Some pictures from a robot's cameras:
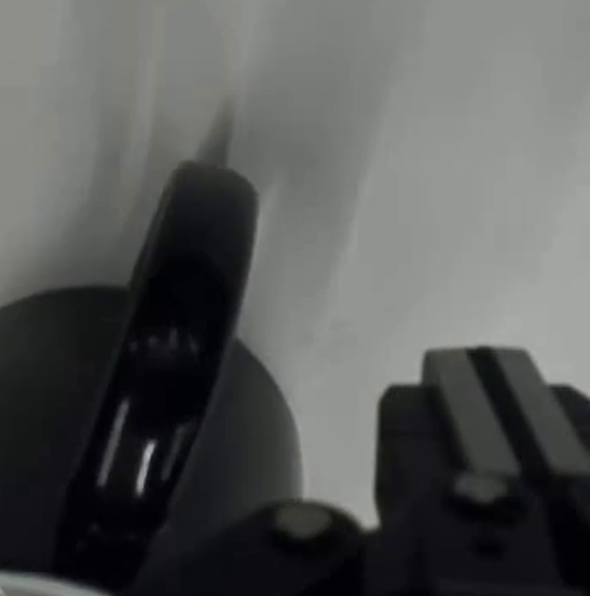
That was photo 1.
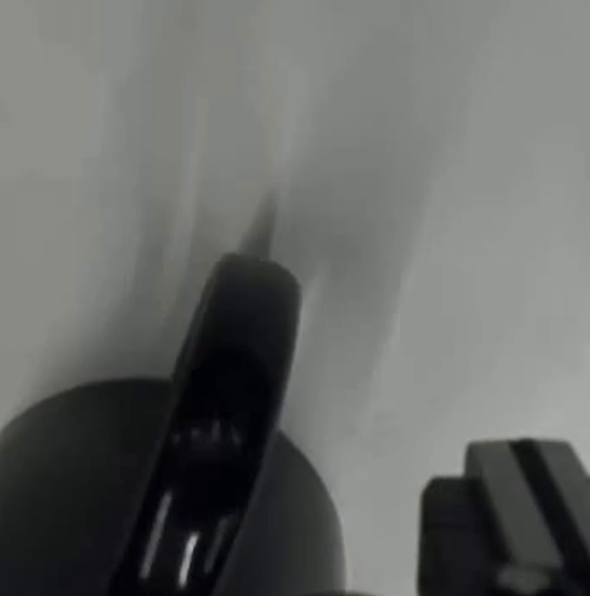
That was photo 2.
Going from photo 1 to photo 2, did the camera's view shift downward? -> no
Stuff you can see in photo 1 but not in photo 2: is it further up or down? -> down
